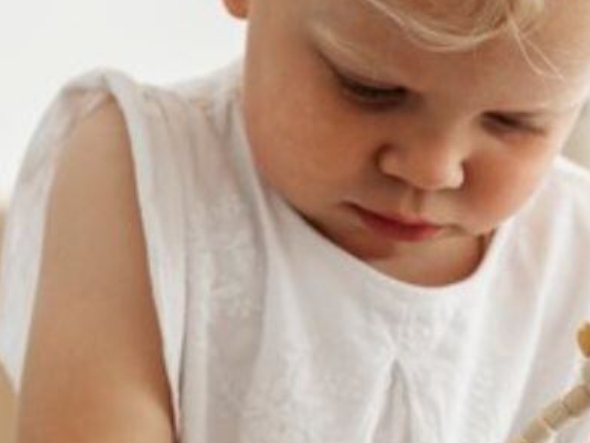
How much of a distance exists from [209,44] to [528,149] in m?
2.99

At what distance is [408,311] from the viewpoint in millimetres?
1146

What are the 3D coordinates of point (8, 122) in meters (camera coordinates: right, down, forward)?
(-0.46, -0.16, 3.79)

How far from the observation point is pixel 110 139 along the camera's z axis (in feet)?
3.61

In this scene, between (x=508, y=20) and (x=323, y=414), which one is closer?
(x=508, y=20)

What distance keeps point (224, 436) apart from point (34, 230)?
0.13 m

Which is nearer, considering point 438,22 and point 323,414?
point 438,22

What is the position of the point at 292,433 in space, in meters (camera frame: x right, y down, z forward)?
(0.00, 0.10, 1.13)

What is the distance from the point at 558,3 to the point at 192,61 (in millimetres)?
3014

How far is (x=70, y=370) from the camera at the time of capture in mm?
1014

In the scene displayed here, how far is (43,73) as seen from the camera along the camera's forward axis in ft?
12.5

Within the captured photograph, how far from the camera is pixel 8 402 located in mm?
3388

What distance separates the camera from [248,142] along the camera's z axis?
111cm

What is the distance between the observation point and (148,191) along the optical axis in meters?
1.08

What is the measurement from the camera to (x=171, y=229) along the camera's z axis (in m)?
1.09

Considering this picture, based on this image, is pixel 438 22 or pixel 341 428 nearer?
pixel 438 22

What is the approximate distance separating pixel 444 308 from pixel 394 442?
0.23ft

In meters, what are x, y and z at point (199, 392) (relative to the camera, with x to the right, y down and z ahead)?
(-0.04, 0.08, 1.11)

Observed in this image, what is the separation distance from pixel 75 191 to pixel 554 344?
0.88ft

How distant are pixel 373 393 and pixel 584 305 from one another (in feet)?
0.41

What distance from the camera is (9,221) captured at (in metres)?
1.15
